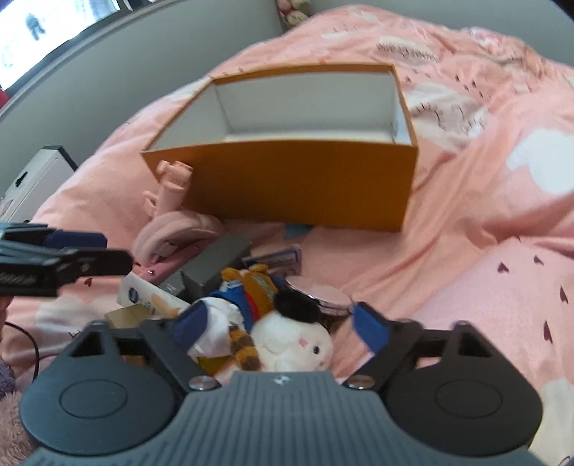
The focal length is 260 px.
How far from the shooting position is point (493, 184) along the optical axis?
0.677ft

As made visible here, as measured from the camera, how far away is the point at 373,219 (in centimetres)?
25.9

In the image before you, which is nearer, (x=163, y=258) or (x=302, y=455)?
(x=302, y=455)

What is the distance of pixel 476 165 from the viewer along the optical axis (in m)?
0.260

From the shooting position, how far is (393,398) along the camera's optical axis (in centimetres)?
5.0

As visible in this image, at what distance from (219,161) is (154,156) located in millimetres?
86

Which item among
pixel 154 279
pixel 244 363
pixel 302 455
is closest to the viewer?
pixel 302 455

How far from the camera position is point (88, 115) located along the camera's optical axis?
0.963 m

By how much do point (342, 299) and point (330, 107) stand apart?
30.1 cm

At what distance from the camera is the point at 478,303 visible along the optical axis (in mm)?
153

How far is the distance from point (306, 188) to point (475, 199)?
18.0 cm

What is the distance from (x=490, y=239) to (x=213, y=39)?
1.833m

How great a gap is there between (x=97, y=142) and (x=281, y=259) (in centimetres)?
135.7

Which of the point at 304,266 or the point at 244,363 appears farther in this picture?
the point at 304,266

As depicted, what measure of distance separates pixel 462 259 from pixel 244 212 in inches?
9.42

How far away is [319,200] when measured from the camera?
26.2 cm

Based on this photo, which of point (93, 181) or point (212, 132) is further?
point (212, 132)

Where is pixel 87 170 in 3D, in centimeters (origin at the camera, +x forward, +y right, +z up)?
(31.5, -29.5, 10.8)

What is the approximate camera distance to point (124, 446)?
3.2 cm

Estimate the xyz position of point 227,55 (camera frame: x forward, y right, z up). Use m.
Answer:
(1.470, -0.376, 1.264)

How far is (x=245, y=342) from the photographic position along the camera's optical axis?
166 millimetres

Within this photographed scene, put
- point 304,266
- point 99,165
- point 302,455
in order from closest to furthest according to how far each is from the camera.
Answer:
point 302,455
point 304,266
point 99,165

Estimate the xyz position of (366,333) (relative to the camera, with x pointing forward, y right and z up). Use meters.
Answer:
(0.106, 0.036, -0.039)
